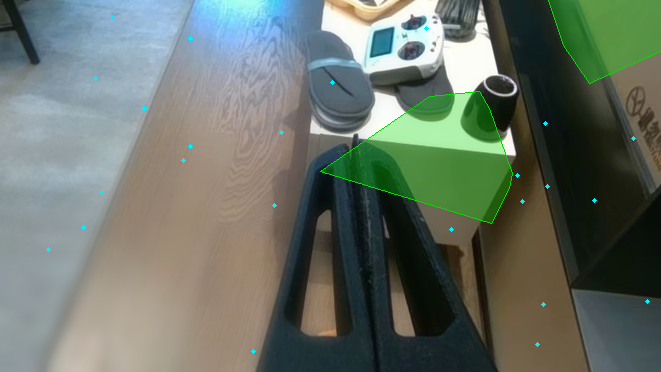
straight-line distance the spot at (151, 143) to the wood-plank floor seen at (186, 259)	1.3 feet
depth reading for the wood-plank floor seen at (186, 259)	4.1 feet
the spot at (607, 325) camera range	2.8 feet
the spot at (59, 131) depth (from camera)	4.8 feet
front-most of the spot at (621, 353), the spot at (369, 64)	The spot at (621, 353)
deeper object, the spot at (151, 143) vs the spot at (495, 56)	The spot at (151, 143)
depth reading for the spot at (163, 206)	4.4 feet
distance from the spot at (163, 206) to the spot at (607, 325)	3.2 feet
